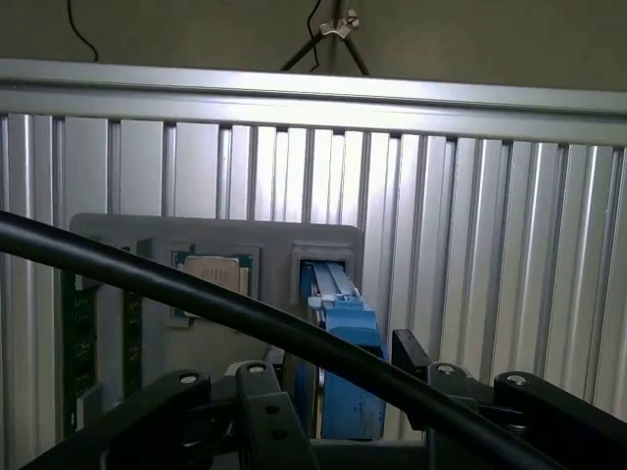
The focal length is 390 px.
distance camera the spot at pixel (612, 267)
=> Relative to the camera, the spot at pixel (612, 267) sits at a depth of 28 centimetres.
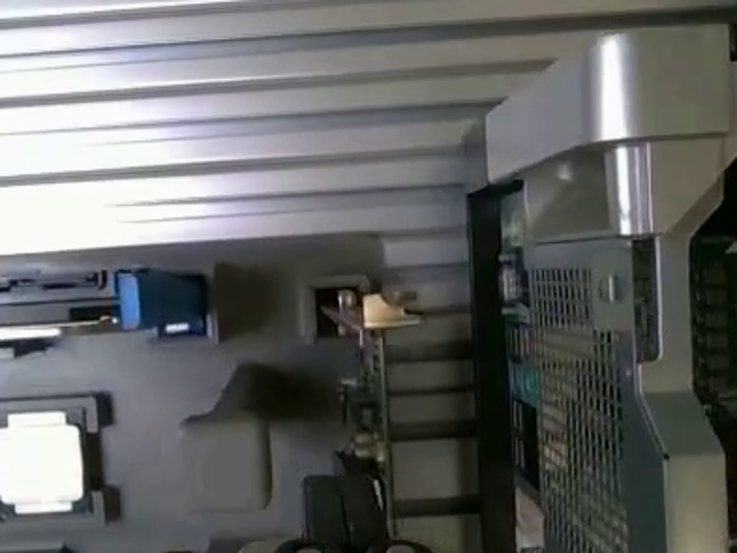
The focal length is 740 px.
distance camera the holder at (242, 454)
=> Relative to the camera, the holder at (242, 454) sits at a depth of 23 centimetres.
